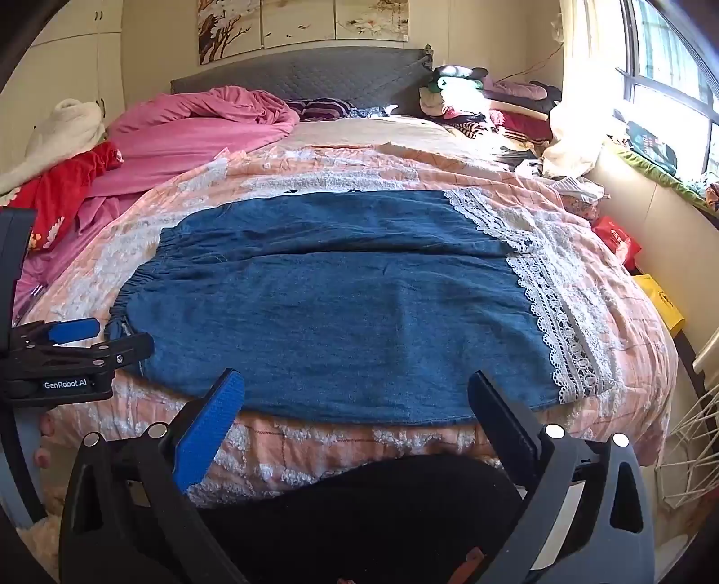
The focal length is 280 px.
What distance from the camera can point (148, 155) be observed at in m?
0.526

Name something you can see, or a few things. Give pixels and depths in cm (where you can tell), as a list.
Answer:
- pants (333, 305): 23.9 cm
- quilt (315, 171)

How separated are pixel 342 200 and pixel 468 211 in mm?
197

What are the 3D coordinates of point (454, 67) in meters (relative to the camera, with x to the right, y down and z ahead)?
(0.642, -1.493, 1.256)

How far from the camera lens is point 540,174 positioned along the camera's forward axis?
1.229 meters

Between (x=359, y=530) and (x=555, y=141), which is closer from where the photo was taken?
(x=359, y=530)

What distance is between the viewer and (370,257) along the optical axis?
283 millimetres

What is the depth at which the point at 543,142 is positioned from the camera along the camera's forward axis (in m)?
1.309

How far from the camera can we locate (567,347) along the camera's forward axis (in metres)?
0.196

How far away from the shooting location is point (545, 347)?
199 millimetres

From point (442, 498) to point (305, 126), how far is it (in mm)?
1663

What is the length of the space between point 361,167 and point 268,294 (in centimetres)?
44.5

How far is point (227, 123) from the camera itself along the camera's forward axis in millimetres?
742

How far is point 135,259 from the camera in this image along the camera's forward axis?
0.338m

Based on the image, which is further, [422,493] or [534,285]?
[534,285]

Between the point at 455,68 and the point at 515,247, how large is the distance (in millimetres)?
1788

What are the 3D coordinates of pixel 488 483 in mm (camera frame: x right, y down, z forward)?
(85, 122, 133)

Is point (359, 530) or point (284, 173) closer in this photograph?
point (359, 530)
